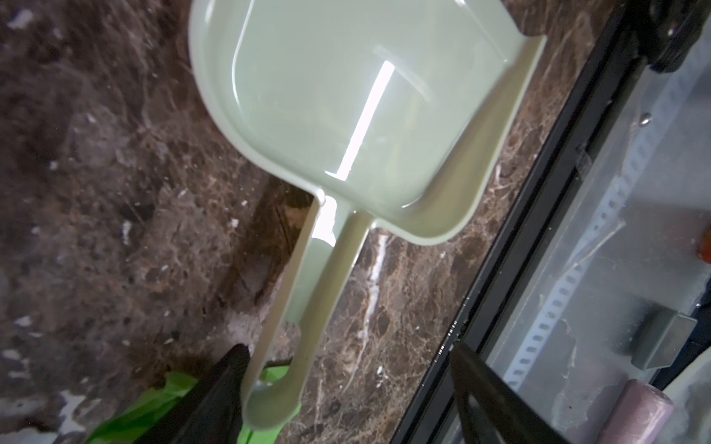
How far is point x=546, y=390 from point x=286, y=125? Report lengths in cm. About 34.2cm.
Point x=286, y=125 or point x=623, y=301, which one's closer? Point x=286, y=125.
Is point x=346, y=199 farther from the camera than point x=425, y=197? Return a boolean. False
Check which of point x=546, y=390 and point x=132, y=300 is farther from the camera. Point x=546, y=390.
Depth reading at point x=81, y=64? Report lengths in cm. About 7.1cm.
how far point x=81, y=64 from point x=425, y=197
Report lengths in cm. About 13.5cm.
